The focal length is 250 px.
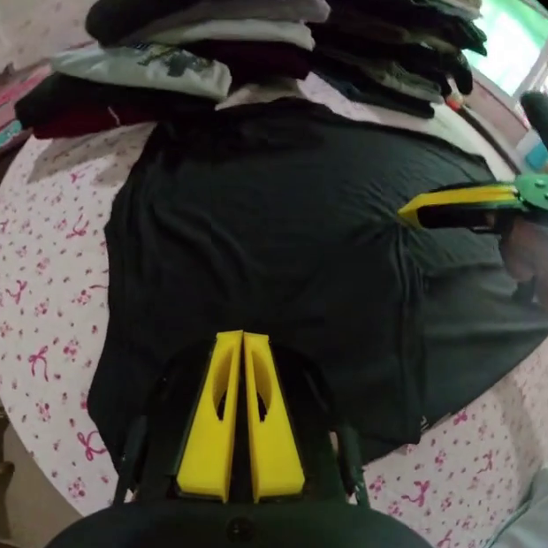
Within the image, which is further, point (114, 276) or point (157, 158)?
point (157, 158)

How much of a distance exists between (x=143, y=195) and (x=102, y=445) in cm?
23.2

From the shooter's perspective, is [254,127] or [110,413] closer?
[110,413]

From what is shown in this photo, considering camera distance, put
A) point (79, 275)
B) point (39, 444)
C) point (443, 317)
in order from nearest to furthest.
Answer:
point (39, 444), point (79, 275), point (443, 317)

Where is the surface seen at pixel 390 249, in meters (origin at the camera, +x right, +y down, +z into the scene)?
(0.120, -0.029, 0.250)

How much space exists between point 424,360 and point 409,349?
19 mm

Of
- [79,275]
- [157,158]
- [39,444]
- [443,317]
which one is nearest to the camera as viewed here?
[39,444]

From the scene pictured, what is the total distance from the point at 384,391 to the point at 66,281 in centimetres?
29.5

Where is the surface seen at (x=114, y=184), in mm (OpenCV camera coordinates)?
(-175, -113, 244)

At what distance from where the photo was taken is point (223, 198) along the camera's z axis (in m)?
0.243

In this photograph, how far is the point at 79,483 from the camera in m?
0.102

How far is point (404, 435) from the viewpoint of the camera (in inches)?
6.26

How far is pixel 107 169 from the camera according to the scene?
0.838 feet

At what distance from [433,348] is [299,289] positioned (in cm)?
13.9

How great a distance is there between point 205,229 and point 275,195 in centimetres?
8.2

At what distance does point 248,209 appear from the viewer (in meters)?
0.241

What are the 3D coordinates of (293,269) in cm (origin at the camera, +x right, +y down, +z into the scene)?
(1.7, -0.5, 21.5)

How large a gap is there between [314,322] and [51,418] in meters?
0.232

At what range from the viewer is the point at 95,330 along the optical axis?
0.165 metres

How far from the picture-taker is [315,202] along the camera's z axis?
0.858 feet

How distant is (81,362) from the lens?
150 mm

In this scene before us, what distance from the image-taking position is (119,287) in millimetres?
184

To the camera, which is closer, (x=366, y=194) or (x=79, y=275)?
(x=79, y=275)
